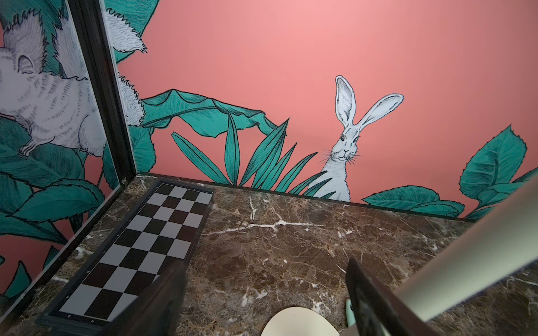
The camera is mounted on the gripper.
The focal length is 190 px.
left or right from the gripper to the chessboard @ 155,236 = left
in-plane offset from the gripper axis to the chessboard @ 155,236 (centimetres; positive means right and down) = [-17.6, 15.0]
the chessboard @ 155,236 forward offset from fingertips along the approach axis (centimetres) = 16.1
